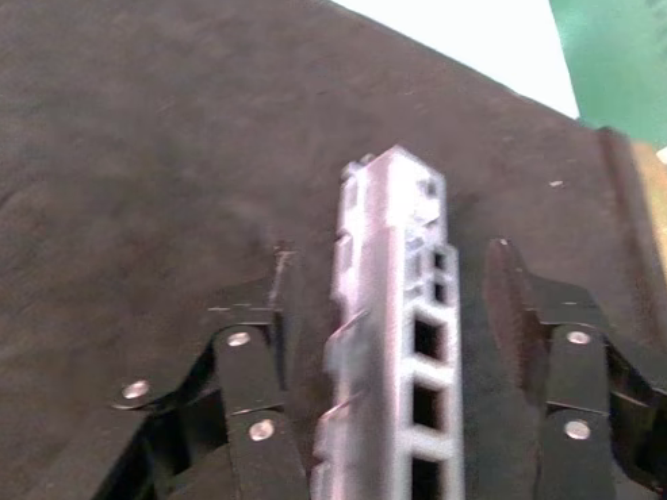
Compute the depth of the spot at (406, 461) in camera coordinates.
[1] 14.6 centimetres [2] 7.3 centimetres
1
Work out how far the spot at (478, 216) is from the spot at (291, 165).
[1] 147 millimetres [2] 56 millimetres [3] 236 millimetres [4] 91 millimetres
4
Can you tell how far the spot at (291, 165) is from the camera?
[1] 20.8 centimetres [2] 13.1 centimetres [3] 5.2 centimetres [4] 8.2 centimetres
1
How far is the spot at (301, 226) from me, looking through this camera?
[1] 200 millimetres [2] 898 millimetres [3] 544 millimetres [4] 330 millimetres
1
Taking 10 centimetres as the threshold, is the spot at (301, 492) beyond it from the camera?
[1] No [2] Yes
1
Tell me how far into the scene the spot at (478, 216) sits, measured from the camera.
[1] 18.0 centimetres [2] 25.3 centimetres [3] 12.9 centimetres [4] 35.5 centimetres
2
